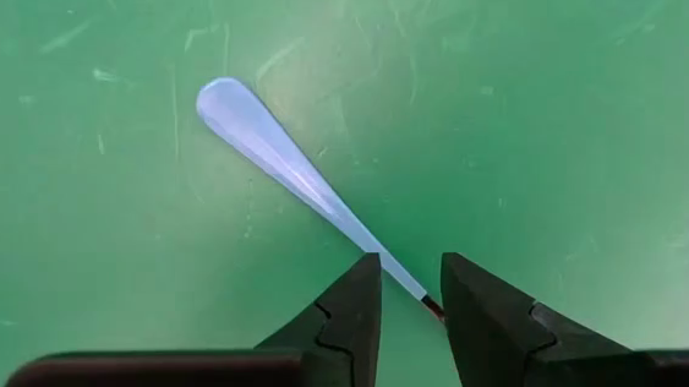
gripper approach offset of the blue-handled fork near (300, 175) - 1.1 inches.
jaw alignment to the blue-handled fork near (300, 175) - Left 1.3 inches; up 0.8 inches.
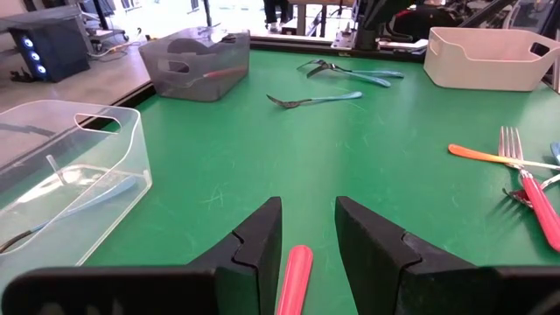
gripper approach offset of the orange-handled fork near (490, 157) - 9.3 inches.
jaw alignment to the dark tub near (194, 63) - Left 5.9 inches; up 1.8 inches.
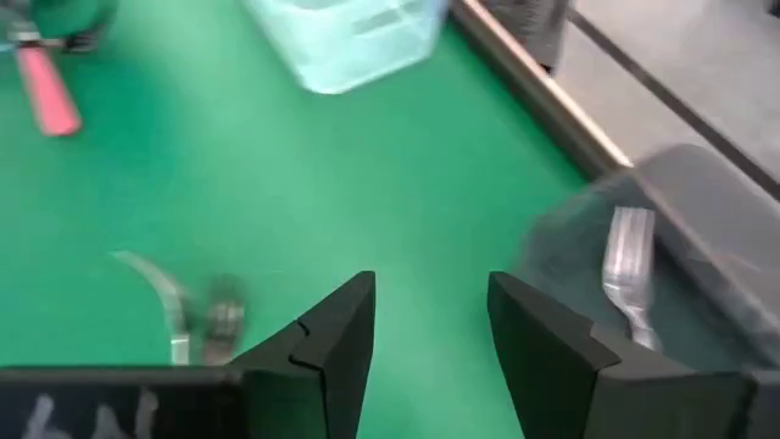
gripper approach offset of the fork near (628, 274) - 3.4 inches.
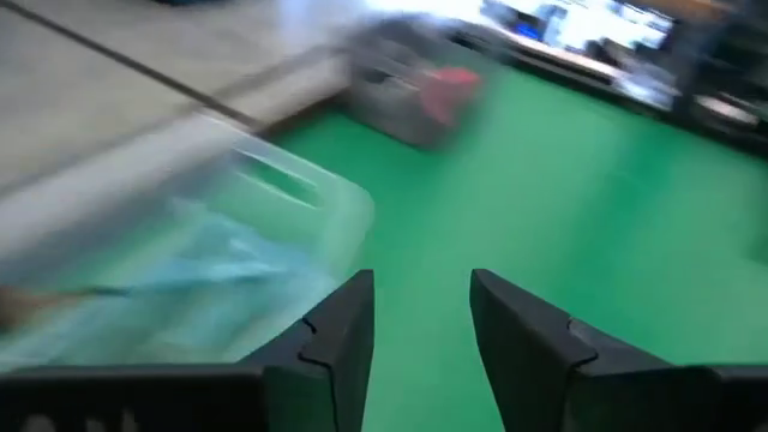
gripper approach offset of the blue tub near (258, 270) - 5.5 inches.
